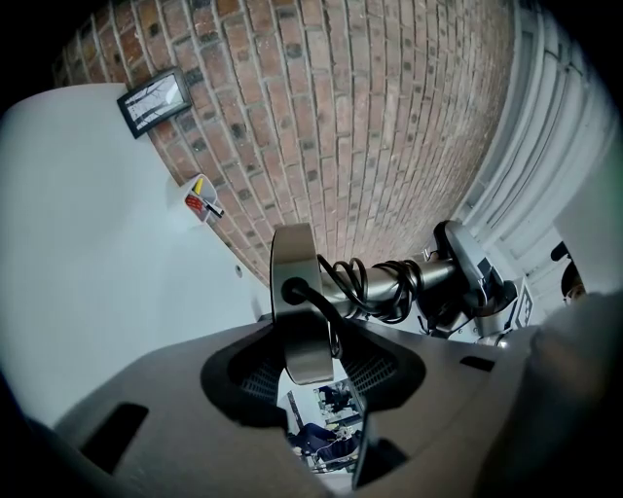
[request] Compare the depth of the spot at pixel [392, 172] and the spot at pixel [362, 160]; which is closer to the camera?
[reply] The spot at pixel [362, 160].
[request] Along the viewing direction, how far away is the spot at pixel [182, 309]? In millimeters, please.
[reply] 249 mm.
[request] The spot at pixel [276, 137] to the spot at pixel [362, 160], how far? In millimeters, please.
[reply] 305 mm.
